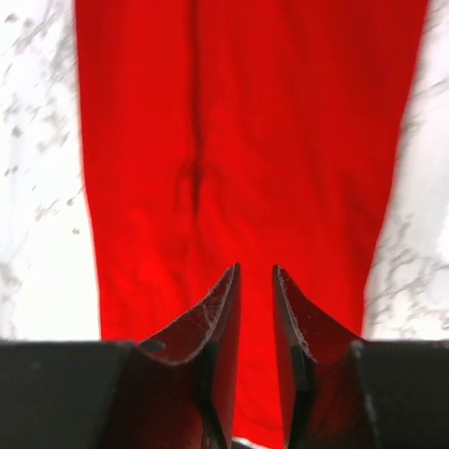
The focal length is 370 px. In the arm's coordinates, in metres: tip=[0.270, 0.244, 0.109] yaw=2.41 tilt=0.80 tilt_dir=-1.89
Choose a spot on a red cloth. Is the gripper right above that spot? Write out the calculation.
Red cloth: at (239, 119)
Going straight down, the gripper lands at: (311, 239)
Offset right in the picture ~ -0.046 m
Offset up in the picture ~ 0.075 m
Picture right, in the arm's axes = (cos(yaw), sin(yaw)) = (cos(2.41), sin(2.41)) = (-0.744, 0.668)
Picture up, in the arm's axes = (-sin(yaw), cos(yaw)) = (-0.668, -0.744)
Move = offset right * picture right + offset up * picture up = -0.046 * (-0.744, 0.668) + 0.075 * (-0.668, -0.744) = (-0.016, -0.087) m
Goal = tip + move = (0.270, 0.244) + (-0.016, -0.087) = (0.254, 0.157) m
Distance to move = sqrt((-0.016)**2 + (-0.087)**2) = 0.088 m
Lined up (within 0.02 m)? 0.088 >= 0.02, so no
